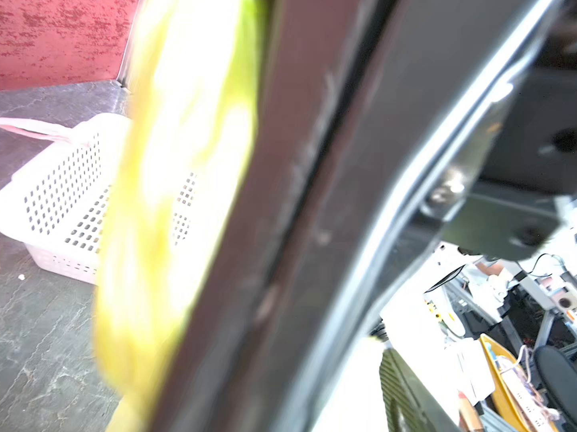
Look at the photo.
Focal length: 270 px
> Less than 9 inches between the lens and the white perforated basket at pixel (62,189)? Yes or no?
No.
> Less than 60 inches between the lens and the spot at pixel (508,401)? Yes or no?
Yes.
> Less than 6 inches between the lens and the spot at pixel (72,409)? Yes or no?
No.
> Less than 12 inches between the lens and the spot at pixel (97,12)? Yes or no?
No.
